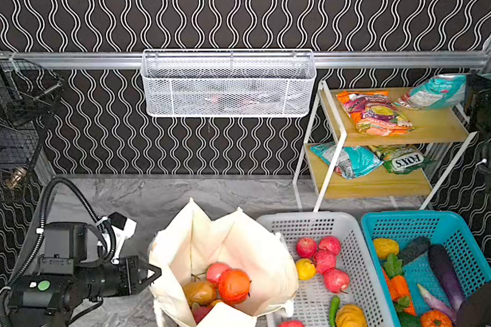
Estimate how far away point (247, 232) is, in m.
0.791
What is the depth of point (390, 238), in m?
1.039
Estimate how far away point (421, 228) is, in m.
1.034
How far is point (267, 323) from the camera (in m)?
0.821
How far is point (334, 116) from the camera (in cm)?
85.1
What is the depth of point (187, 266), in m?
0.990
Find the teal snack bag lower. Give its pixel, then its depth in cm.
(348, 162), 100.7 cm
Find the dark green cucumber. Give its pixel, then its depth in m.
(412, 250), 1.021 m
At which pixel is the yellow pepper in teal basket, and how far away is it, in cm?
(384, 247), 100.5 cm
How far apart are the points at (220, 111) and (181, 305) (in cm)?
46.7
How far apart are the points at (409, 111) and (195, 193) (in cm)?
61.2
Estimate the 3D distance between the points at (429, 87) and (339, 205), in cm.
44.6
